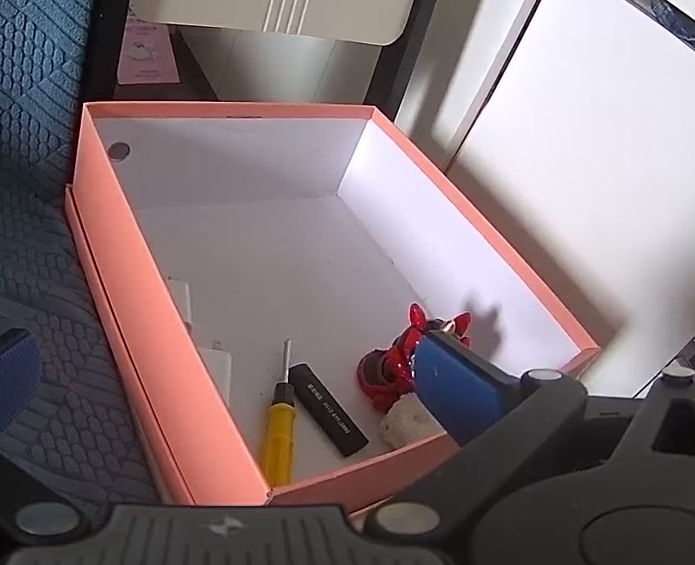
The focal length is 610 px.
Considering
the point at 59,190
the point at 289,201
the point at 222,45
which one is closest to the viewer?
the point at 59,190

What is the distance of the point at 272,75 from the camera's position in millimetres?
929

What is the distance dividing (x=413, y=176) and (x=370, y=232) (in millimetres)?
77

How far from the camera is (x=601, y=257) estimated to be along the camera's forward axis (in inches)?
22.99

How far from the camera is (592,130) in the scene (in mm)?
558

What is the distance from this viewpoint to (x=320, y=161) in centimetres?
59.2

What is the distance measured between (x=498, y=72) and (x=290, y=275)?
12.68 inches

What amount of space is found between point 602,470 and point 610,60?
548 mm

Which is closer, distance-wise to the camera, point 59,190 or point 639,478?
point 639,478

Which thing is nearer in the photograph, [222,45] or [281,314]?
[281,314]

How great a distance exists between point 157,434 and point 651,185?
0.472m

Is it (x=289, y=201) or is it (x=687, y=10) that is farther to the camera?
(x=289, y=201)

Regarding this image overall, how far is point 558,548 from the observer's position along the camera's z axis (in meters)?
0.061

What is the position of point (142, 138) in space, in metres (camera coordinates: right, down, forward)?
(-0.157, -0.111, 0.445)

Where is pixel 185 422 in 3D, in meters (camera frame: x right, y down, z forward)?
(-0.083, 0.076, 0.311)

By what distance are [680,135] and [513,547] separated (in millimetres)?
536

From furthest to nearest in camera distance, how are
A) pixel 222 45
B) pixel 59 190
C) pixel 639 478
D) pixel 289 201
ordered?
pixel 222 45
pixel 289 201
pixel 59 190
pixel 639 478

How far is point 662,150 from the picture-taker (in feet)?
1.658

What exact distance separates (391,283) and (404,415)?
16.9cm

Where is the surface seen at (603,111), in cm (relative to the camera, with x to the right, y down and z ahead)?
(25.5, -15.5, 54.3)

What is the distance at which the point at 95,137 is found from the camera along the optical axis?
0.384 m

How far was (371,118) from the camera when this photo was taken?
589 mm

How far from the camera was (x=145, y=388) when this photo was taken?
350 mm
